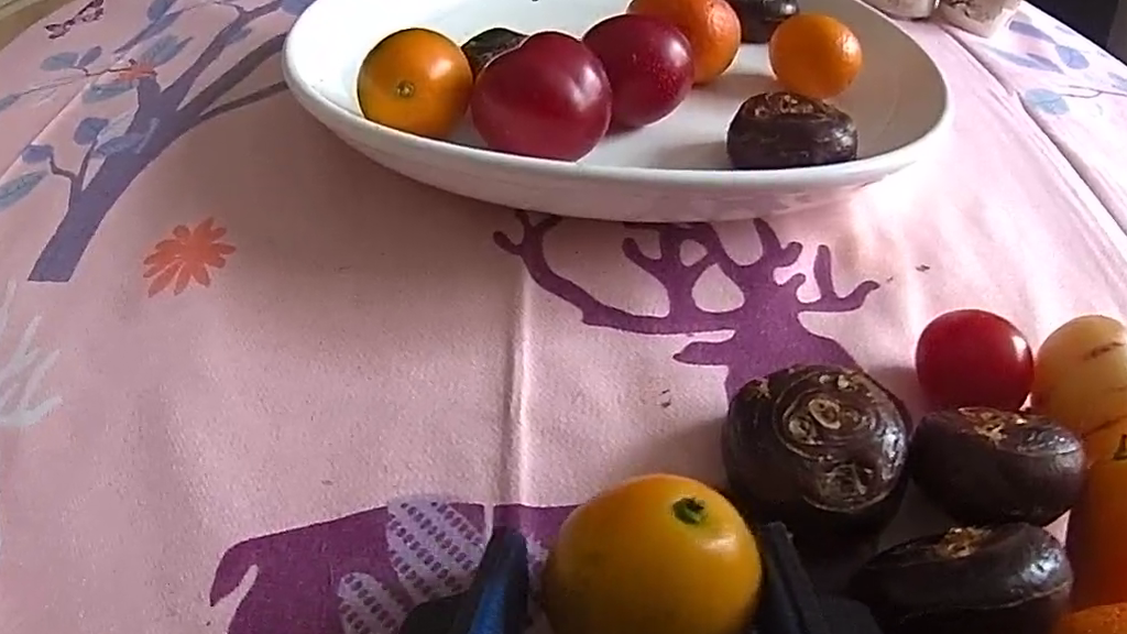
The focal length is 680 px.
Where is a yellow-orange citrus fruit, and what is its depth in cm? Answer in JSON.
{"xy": [650, 591], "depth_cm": 9.9}
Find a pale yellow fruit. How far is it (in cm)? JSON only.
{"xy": [1092, 380], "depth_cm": 13.3}
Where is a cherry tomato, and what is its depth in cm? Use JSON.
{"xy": [972, 359], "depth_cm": 15.1}
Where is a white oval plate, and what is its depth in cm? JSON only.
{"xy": [645, 195], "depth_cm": 15.9}
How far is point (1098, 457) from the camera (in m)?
0.126
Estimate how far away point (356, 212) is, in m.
0.191
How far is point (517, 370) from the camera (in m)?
0.159
